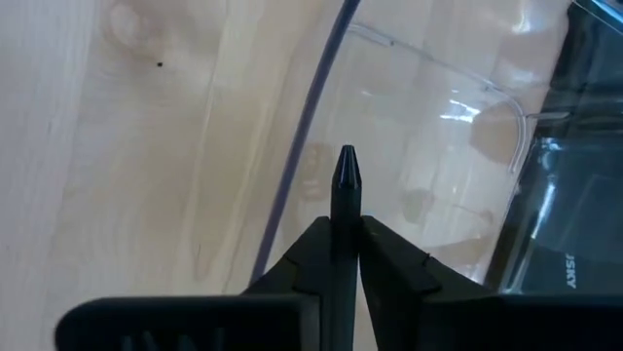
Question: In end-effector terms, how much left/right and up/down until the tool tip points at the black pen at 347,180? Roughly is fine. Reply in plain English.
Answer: Move 0 millimeters to the right and 21 millimeters up.

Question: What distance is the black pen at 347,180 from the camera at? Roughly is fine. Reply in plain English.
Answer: It's about 100 millimeters away.

